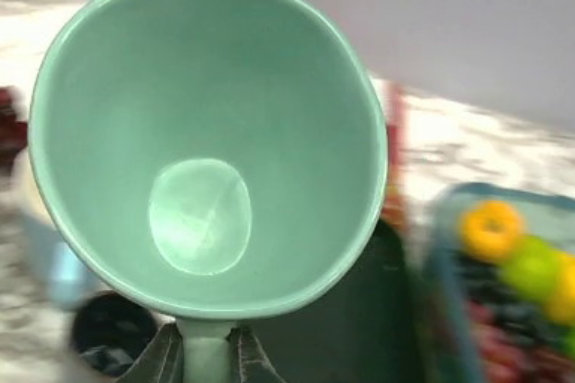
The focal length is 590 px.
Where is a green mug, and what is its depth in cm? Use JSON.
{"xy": [208, 133], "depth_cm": 18.4}
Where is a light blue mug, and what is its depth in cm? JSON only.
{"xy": [56, 267], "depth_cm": 40.3}
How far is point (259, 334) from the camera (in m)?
0.498
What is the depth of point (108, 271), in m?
0.131
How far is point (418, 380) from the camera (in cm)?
51.5
